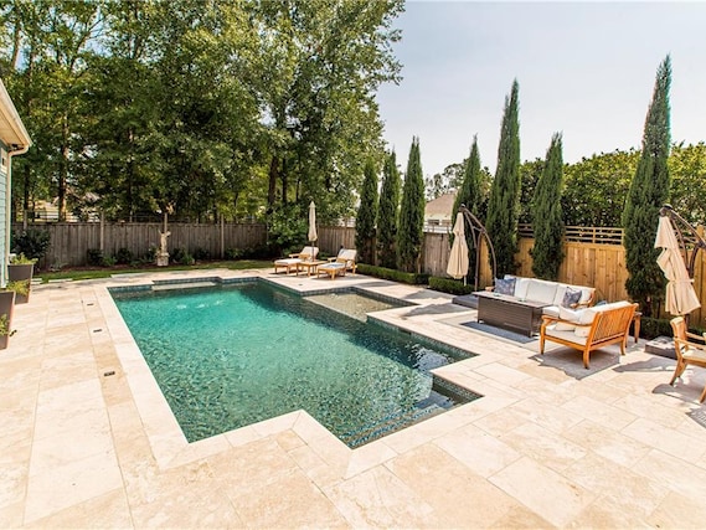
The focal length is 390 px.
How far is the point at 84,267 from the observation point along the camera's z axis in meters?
14.1

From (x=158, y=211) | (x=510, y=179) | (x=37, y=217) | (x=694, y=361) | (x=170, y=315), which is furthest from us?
(x=158, y=211)

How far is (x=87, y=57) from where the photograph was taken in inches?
570

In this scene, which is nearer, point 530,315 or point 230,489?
point 230,489

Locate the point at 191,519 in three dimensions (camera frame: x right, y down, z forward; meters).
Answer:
(-1.02, 1.60, 2.41)

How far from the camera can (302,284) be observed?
11.8 m

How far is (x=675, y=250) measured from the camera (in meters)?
5.76

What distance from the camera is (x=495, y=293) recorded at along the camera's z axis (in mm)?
8140

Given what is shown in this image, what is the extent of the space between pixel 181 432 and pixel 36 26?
60.6 feet

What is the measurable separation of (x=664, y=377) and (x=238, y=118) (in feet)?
49.5

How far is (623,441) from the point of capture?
11.6ft

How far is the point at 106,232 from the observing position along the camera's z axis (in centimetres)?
1477

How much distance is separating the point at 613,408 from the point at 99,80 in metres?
18.3

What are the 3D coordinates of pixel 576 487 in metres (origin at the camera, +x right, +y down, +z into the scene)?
(1.65, 1.64, 2.87)

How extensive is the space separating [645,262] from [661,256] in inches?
71.6

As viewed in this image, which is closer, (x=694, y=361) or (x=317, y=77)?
(x=694, y=361)

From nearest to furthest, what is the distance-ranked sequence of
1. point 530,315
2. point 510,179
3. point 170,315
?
point 530,315 < point 170,315 < point 510,179

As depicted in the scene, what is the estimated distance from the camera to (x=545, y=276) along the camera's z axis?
365 inches

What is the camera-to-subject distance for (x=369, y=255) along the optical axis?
15.1m

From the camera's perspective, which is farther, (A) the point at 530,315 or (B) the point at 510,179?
(B) the point at 510,179

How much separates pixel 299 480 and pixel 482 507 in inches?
50.5

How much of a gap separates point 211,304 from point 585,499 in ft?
29.2

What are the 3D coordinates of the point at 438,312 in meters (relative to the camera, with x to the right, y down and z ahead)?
(1.91, 1.06, 8.66)
